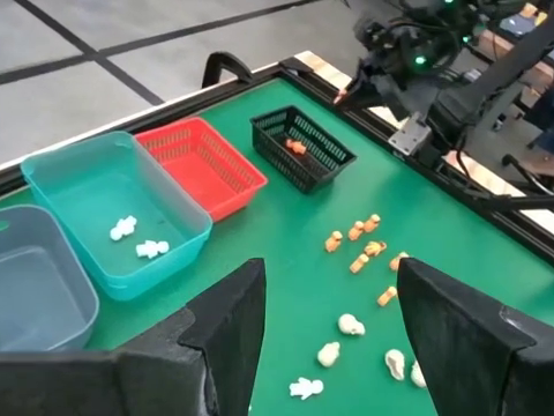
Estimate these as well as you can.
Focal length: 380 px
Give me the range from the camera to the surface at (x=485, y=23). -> approximately 45.5 centimetres
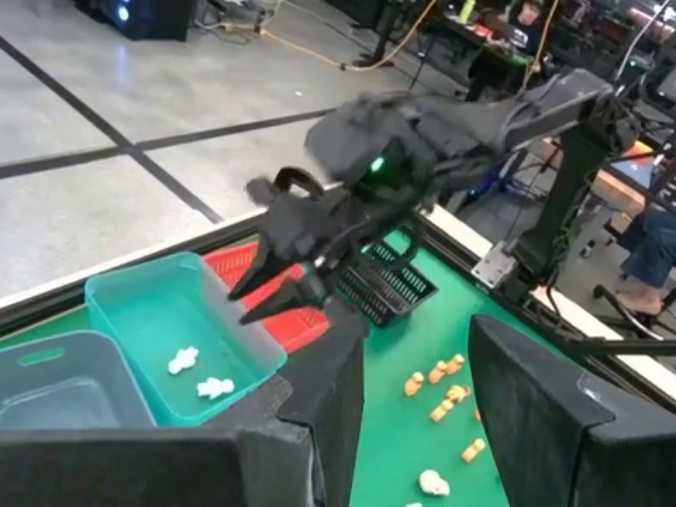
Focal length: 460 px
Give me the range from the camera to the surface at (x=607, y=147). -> approximately 51.6 centimetres
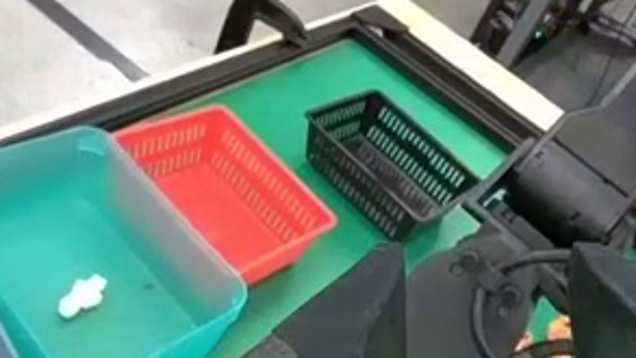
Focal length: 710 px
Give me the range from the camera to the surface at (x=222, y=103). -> approximately 71.3 centimetres
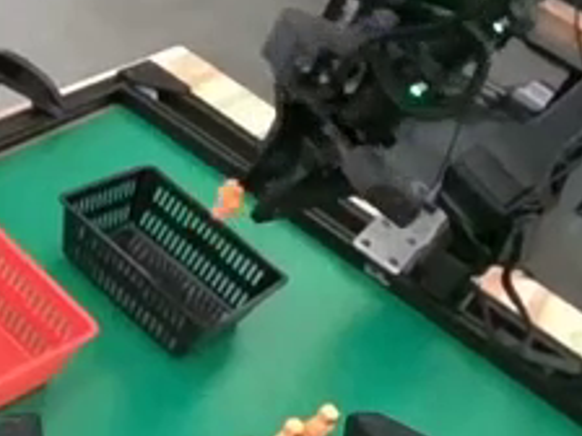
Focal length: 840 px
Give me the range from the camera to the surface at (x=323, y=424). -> approximately 61.1 centimetres
